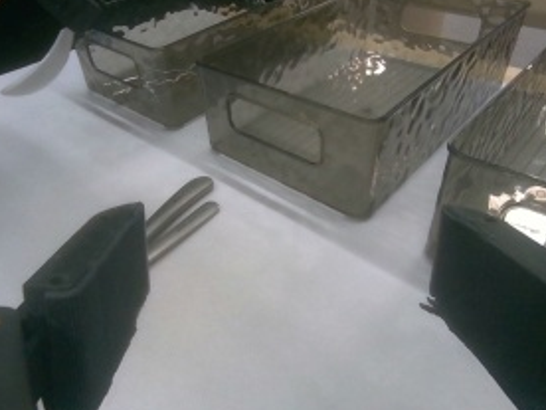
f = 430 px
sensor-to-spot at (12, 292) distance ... 250 mm
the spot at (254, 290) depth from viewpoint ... 248 mm
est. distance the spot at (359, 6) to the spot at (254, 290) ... 342 mm
